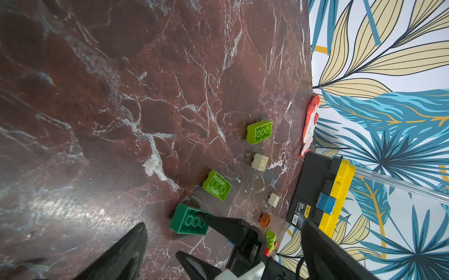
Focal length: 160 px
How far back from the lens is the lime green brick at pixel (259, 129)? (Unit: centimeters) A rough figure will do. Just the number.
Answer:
31
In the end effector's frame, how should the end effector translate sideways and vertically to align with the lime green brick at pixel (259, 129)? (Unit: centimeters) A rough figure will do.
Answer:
7 to the right, then 4 down
